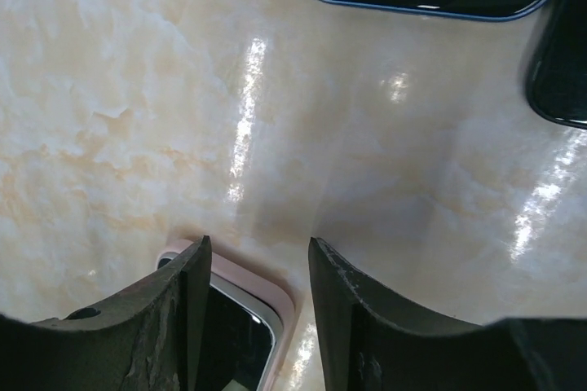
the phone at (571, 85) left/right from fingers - Right 9cm
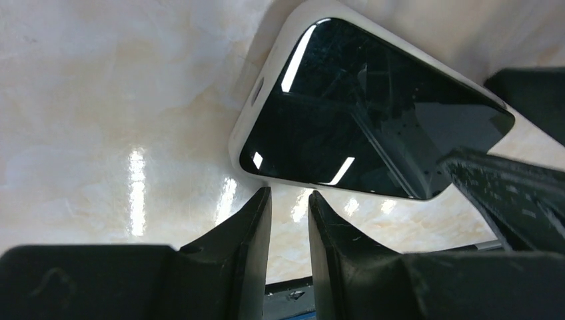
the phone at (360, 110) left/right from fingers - Right 3cm
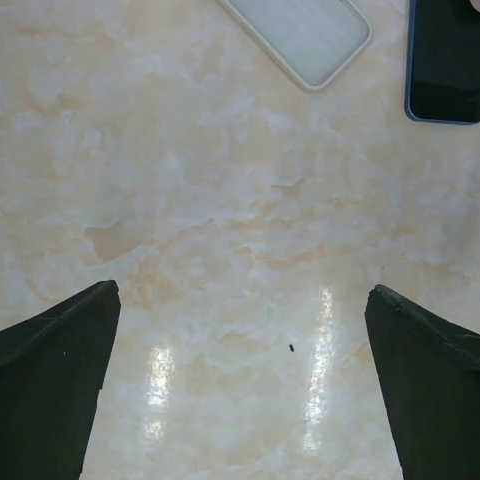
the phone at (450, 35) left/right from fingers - Right 18cm
